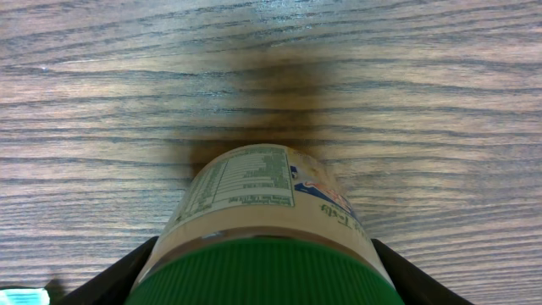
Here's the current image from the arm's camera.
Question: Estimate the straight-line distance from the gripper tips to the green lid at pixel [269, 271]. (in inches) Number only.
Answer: 1.6

